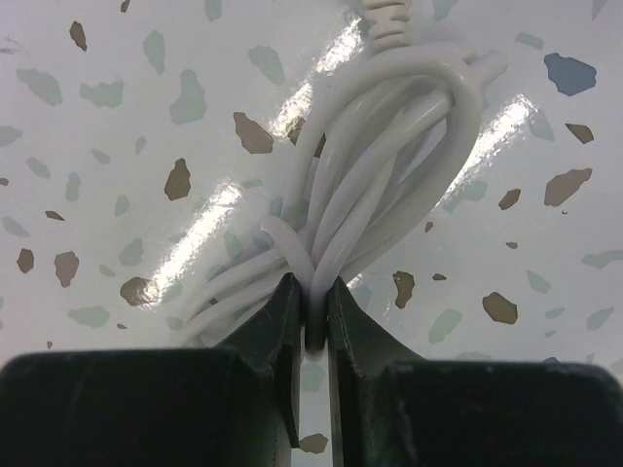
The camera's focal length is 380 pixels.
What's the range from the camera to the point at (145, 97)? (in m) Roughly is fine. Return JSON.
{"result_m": 0.16}
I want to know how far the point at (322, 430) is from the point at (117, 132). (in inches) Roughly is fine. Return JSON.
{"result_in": 7}
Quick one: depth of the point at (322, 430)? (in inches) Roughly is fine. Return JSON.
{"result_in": 8}
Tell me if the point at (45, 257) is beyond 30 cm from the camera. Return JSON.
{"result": false}
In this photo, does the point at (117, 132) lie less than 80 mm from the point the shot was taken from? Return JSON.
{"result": false}
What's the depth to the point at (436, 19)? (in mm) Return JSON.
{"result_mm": 141}
